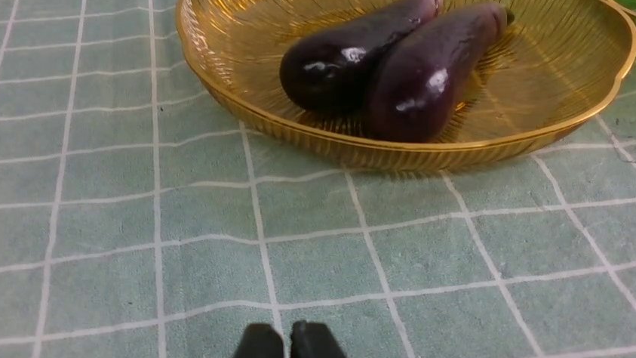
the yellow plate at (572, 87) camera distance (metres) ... 0.395
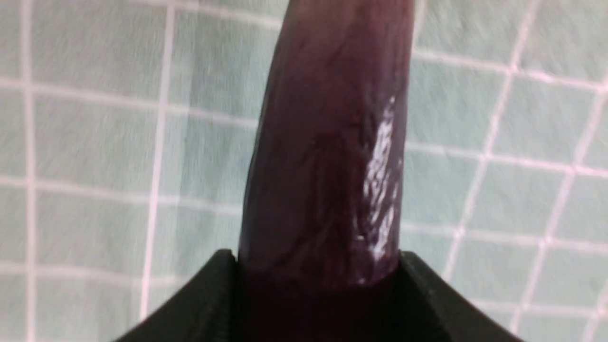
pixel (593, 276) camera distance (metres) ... 0.230
